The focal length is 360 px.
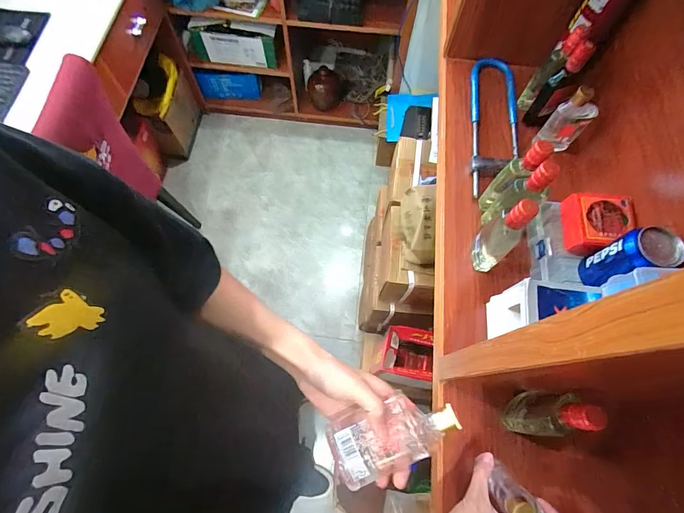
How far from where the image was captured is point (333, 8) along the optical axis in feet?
4.709

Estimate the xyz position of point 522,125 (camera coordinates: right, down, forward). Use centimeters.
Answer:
(35.0, -25.3, 70.0)

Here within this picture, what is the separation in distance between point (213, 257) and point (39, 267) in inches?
10.33

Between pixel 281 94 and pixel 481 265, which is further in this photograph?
pixel 281 94

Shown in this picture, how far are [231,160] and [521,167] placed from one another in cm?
171.9

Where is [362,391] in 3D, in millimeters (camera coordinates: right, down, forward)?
(20, 134, 360)

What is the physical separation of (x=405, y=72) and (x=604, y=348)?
5.535ft

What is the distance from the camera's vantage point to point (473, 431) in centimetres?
50.5

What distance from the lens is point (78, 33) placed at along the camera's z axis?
4.905 feet

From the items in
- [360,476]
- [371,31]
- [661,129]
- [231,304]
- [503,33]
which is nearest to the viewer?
[360,476]

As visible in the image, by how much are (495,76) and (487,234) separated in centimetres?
39.7

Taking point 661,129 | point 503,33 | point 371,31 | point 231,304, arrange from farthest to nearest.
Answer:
point 371,31 > point 503,33 > point 661,129 > point 231,304

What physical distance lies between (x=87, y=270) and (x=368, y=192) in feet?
5.617

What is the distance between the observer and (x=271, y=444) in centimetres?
37.6

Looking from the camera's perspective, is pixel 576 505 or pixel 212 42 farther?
pixel 212 42

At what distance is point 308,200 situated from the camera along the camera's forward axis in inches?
72.51

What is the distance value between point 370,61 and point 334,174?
0.689 meters

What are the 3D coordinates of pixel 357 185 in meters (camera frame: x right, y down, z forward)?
(0.082, -0.367, 1.882)

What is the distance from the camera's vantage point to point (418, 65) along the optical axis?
161.3 cm

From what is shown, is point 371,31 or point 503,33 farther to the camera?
point 371,31

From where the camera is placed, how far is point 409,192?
0.934 meters

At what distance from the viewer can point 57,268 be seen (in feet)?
0.663

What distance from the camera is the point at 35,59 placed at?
1518 mm
